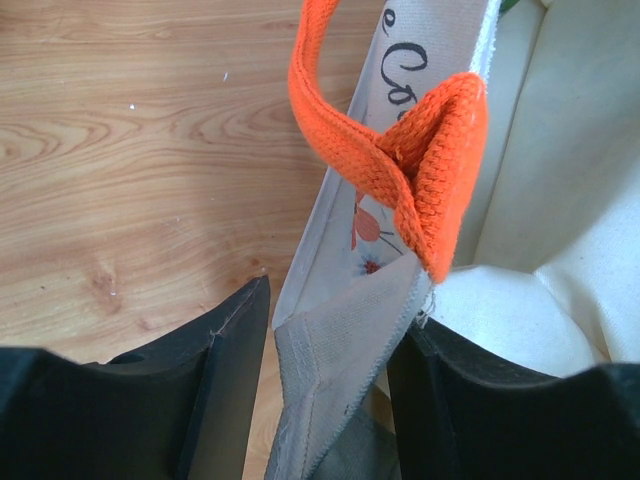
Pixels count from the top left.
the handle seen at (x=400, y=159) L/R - right
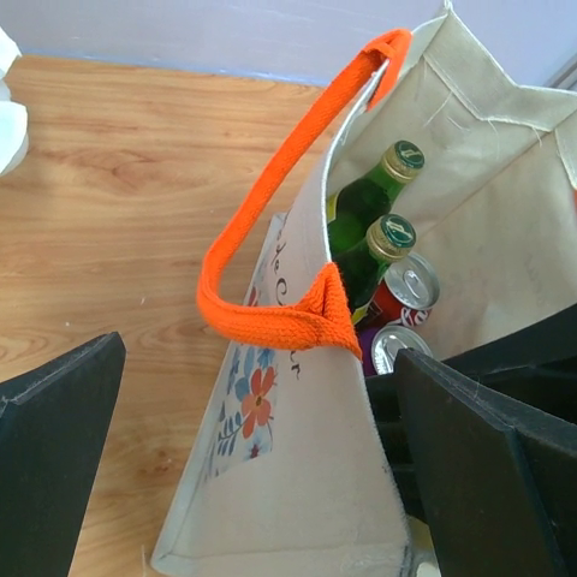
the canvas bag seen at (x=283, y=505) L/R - right
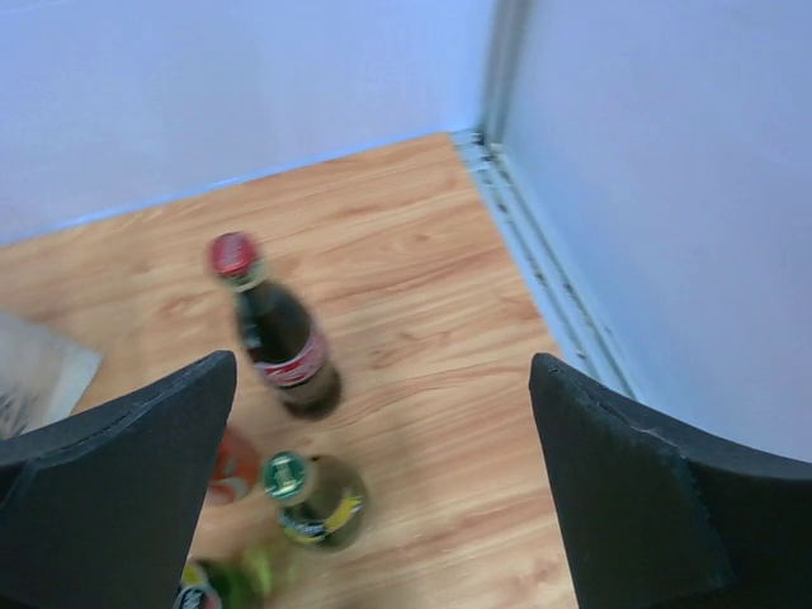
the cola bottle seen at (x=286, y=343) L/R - left
